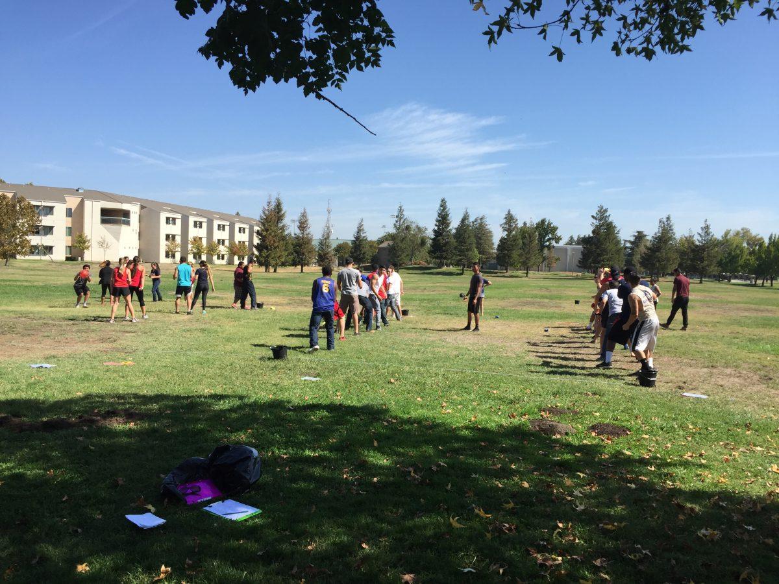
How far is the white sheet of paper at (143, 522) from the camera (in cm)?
401.2
